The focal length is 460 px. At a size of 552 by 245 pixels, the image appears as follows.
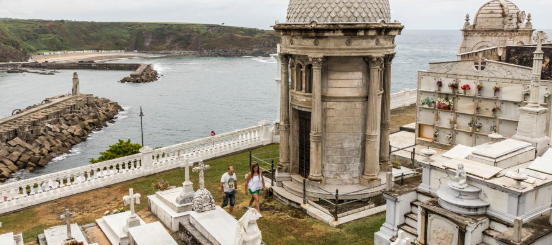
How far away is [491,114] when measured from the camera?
1755 cm

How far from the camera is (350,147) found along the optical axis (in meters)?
15.1

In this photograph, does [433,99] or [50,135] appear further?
[50,135]

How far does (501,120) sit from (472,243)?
9.91 meters

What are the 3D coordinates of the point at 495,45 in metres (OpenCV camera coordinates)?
(13.70, -4.83, 28.97)

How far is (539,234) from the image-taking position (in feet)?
28.2

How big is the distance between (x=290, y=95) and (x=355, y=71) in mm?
2643

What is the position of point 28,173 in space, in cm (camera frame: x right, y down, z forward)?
(-1608, 330, 3006)

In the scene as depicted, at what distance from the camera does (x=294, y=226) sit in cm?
1365

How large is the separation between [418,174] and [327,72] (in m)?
4.54

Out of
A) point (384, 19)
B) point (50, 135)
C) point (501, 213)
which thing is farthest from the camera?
point (50, 135)

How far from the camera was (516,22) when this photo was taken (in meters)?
28.7

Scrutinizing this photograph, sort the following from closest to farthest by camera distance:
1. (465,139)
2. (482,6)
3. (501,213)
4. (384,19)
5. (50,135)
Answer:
(501,213), (384,19), (465,139), (482,6), (50,135)

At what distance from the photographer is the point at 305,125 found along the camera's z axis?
52.0 ft

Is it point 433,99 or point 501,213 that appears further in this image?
point 433,99

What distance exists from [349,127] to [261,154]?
718 centimetres

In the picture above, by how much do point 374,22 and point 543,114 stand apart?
527 cm

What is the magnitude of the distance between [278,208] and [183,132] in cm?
3525

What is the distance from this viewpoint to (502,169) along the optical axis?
9.58 meters

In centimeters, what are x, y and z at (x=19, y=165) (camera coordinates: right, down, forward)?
(-1677, 280, 3033)

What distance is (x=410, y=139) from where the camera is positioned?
2109 cm

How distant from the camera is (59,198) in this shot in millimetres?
16391

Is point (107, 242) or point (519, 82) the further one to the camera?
point (519, 82)
